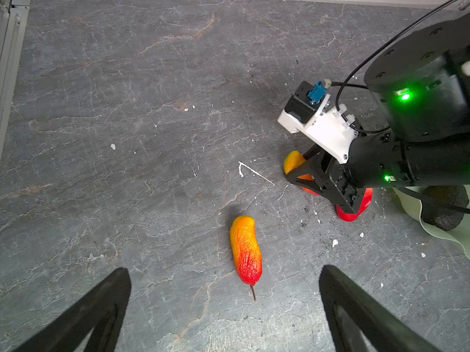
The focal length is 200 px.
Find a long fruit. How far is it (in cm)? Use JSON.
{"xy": [246, 251], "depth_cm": 25.5}
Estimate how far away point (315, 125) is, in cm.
23.1
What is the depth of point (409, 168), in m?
0.189
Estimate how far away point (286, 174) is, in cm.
33.0
